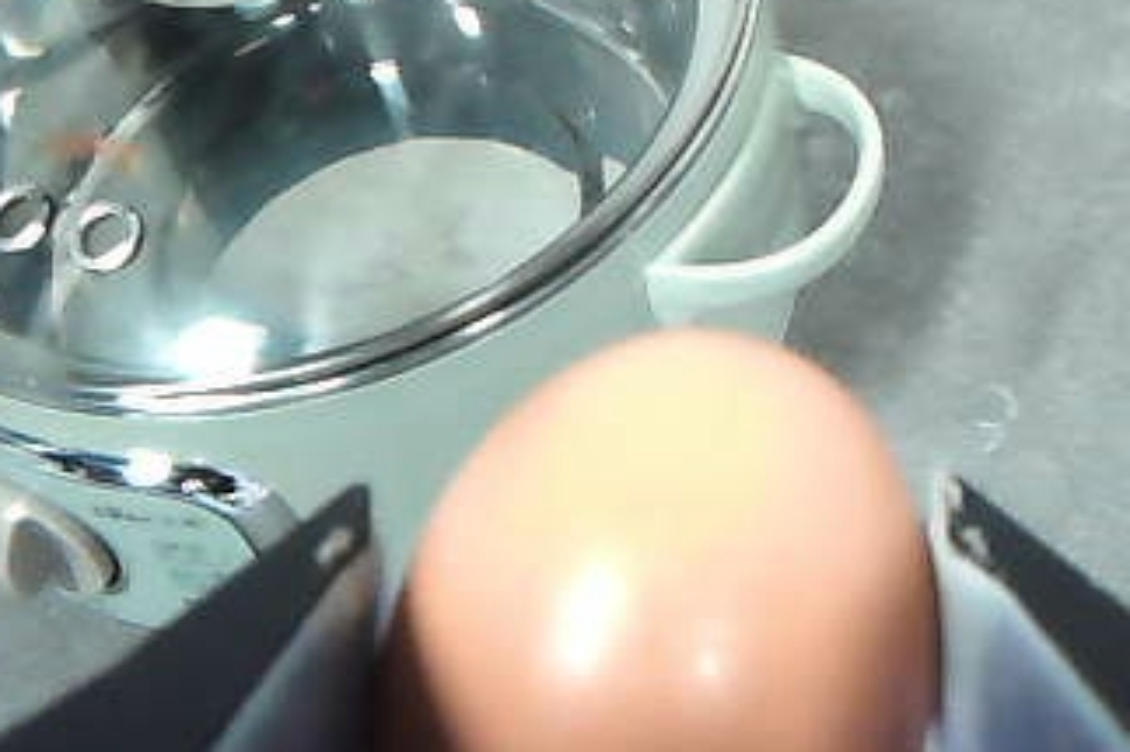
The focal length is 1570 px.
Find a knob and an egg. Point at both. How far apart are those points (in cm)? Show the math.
Knob: pixel (33, 543), depth ≈ 35.6 cm
Egg: pixel (662, 655), depth ≈ 10.2 cm
Gap in the image plane ≈ 14.7 cm
Depth gap = 35.6 − 10.2 = 25.4 cm
Total distance = √(gap in the image plane² + depth gap²) = √(14.7² + 25.4²) = 29.3 cm
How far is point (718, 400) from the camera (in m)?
0.119
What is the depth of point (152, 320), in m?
0.464
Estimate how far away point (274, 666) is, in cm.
9.6
